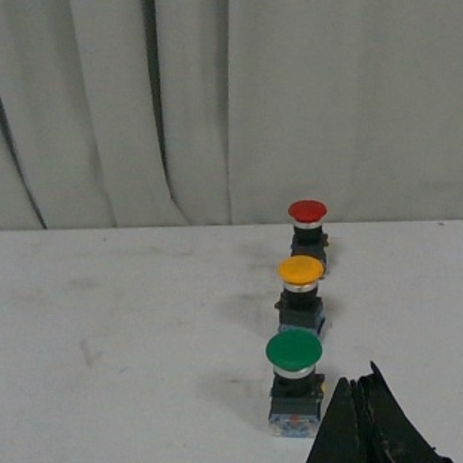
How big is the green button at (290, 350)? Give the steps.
Actual size ≈ 3.7 cm
Edge pixels: (266, 350), (321, 350)
Apparent size = 321 - 266 = 55 px
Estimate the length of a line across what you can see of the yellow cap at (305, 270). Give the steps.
Actual size ≈ 3.7 cm
Edge pixels: (278, 270), (324, 270)
Apparent size = 324 - 278 = 46 px
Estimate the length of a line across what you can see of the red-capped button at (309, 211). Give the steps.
Actual size ≈ 3.6 cm
Edge pixels: (288, 211), (325, 211)
Apparent size = 325 - 288 = 37 px
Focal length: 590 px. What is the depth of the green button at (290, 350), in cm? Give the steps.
Depth = focal length · actual size / apparent size = 590 · 3.7 / 55 = 39.7 cm
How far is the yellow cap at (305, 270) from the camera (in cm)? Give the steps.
Depth = focal length · actual size / apparent size = 590 · 3.7 / 46 = 47.5 cm
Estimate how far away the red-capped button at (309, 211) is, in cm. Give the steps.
Depth = focal length · actual size / apparent size = 590 · 3.6 / 37 = 57.4 cm
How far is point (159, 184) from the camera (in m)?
0.665
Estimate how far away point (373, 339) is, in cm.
52.0
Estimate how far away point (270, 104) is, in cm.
60.7
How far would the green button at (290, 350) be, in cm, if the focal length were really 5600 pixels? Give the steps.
Depth = focal length · actual size / apparent size = 5600 · 3.7 / 55 = 376.7 cm
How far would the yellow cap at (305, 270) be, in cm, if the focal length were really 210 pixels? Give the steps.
Depth = focal length · actual size / apparent size = 210 · 3.7 / 46 = 16.9 cm
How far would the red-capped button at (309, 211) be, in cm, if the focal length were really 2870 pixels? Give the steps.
Depth = focal length · actual size / apparent size = 2870 · 3.6 / 37 = 279.2 cm
